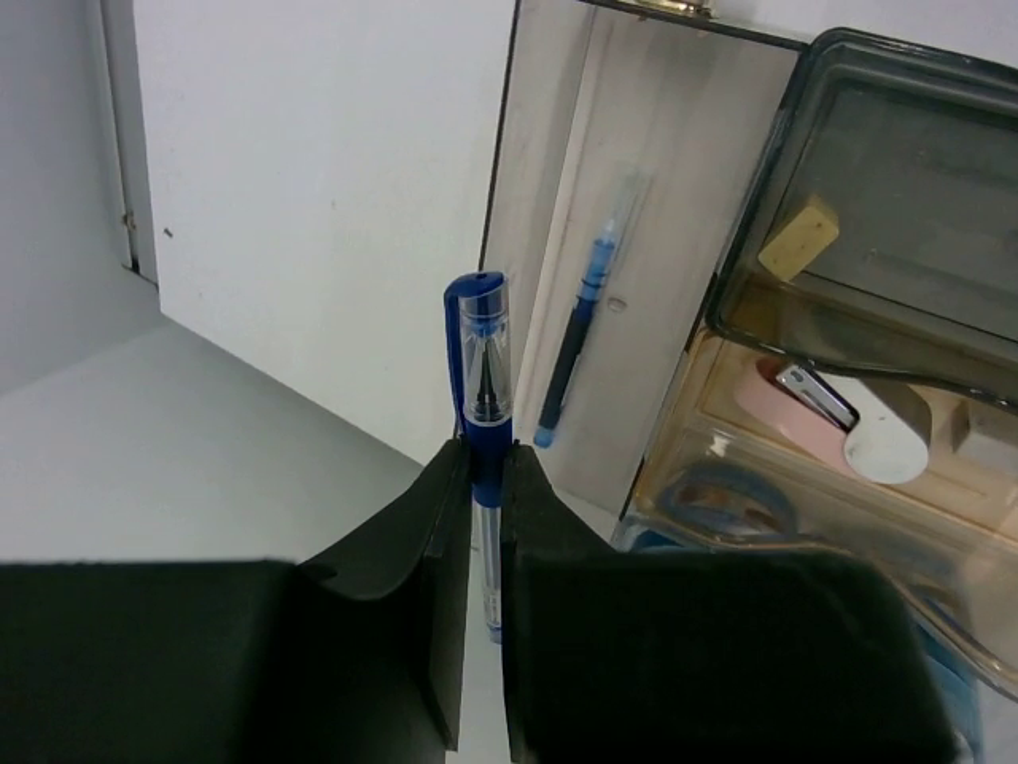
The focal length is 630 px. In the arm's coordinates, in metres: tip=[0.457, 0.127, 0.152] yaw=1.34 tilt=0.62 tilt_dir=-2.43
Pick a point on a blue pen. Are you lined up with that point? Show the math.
Blue pen: at (479, 295)
Going straight down, the gripper lands at: (664, 280)
Error right in the picture ≈ 0.007 m (measured parallel to the ground, though from here the point appears left of the landing spot)
Error up in the picture ≈ 0.048 m (measured parallel to the ground, though from here the point appears below the landing spot)
Picture right, in the arm's axes = (cos(yaw), sin(yaw)) = (cos(1.34), sin(1.34)) = (0.229, 0.973)
Picture up, in the arm's axes = (-sin(yaw), cos(yaw)) = (-0.973, 0.229)
Move = error right × picture right + error up × picture up = 0.007 × (0.229, 0.973) + 0.048 × (-0.973, 0.229) = (-0.045, 0.018) m
Target = tip + move = (0.457, 0.127) + (-0.045, 0.018) = (0.412, 0.145) m
Length of the move = √((-0.045)² + 0.018²) = 0.048 m
Lined up (within 0.02 m)? 0.048 ≥ 0.02, so no
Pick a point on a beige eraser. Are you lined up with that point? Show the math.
Beige eraser: at (807, 234)
Going straight down, the gripper lands at: (664, 280)
Error right in the picture ≈ 0.051 m
Error up in the picture ≈ 0.035 m
Picture right, in the arm's axes = (cos(yaw), sin(yaw)) = (cos(1.34), sin(1.34)) = (0.229, 0.973)
Picture up, in the arm's axes = (-sin(yaw), cos(yaw)) = (-0.973, 0.229)
Move = error right × picture right + error up × picture up = 0.051 × (0.229, 0.973) + 0.035 × (-0.973, 0.229) = (-0.022, 0.058) m
Target = tip + move = (0.457, 0.127) + (-0.022, 0.058) = (0.435, 0.185) m
Length of the move = √((-0.022)² + 0.058²) = 0.062 m
Lined up (within 0.02 m)? 0.062 ≥ 0.02, so no
